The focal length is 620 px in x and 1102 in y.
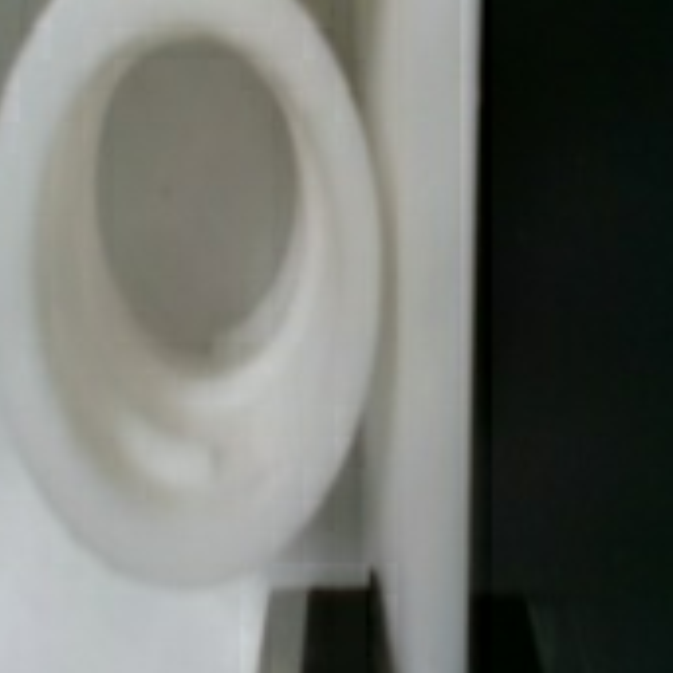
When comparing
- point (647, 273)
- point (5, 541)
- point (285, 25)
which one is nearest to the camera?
point (285, 25)

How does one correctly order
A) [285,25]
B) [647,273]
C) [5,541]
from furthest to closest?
[647,273] → [5,541] → [285,25]

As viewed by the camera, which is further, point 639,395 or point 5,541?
point 639,395

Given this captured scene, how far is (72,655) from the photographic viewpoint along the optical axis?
0.077 meters

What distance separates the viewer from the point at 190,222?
0.266ft

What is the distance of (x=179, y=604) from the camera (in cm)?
7.8

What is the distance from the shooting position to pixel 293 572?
7.8 cm

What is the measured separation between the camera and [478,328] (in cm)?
9.4

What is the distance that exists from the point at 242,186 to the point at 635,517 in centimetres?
7.5

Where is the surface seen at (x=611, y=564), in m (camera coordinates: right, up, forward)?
(0.048, -0.022, 0.107)

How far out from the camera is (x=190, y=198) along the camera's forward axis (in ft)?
0.264

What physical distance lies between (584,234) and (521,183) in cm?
1.2

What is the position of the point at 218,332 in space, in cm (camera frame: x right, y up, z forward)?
(-1.6, 0.0, 8.4)

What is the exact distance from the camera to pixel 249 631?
0.259 ft

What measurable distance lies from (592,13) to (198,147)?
0.057 m

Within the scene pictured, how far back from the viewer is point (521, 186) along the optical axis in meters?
0.091

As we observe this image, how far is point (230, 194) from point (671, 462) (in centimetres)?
7.9

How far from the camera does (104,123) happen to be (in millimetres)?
76

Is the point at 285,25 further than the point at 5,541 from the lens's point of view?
No

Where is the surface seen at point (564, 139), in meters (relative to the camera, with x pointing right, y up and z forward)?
(0.034, 0.017, 0.091)

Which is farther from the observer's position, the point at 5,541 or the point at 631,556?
the point at 631,556

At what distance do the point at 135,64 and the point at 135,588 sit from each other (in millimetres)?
35
